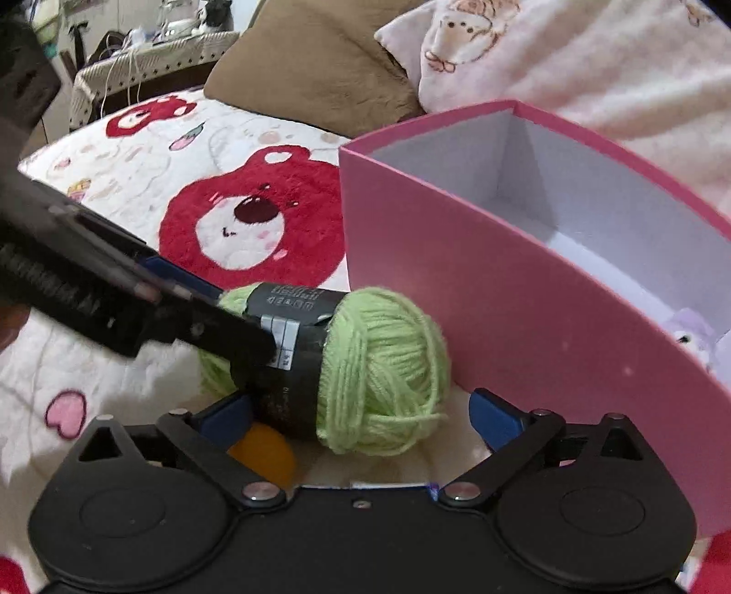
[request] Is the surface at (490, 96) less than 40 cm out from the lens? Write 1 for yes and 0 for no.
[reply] 1
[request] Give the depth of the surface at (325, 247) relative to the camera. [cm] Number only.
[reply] 24.9
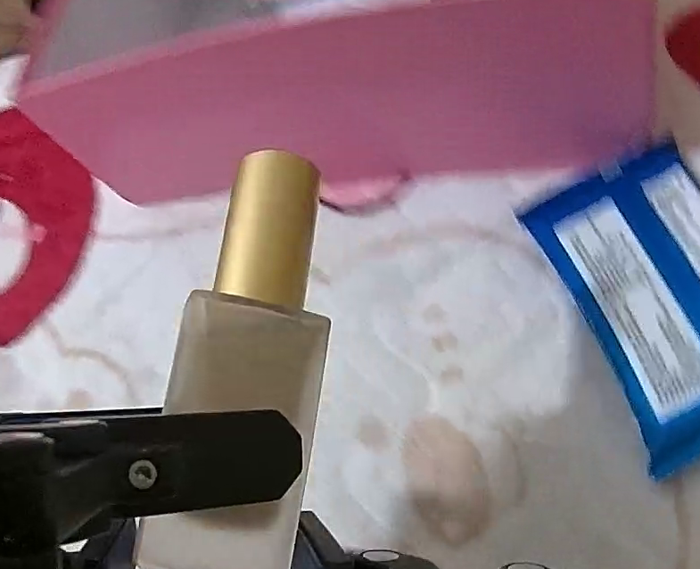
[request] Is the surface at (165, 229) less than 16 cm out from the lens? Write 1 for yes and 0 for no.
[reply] 0
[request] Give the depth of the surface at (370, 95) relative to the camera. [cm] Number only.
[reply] 24.3
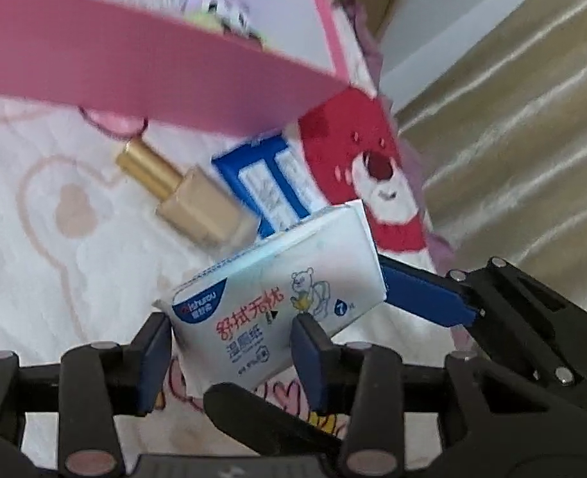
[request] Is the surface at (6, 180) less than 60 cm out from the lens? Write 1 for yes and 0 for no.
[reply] 1
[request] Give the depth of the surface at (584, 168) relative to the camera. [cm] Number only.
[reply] 66.3
